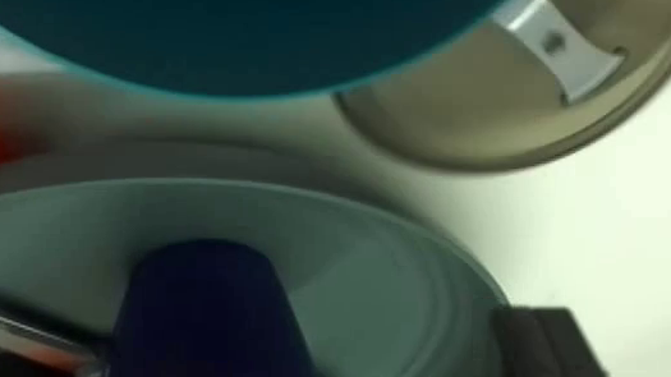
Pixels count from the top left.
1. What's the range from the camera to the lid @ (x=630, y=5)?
26.4 cm
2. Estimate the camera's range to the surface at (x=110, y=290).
31.5 cm
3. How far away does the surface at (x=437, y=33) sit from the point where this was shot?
16.4 cm
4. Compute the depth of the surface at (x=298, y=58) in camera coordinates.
17.6 cm
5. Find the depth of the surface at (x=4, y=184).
23.2 cm
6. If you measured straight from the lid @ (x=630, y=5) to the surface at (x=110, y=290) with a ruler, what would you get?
18.7 cm
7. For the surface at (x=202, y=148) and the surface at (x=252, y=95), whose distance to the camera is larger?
the surface at (x=202, y=148)
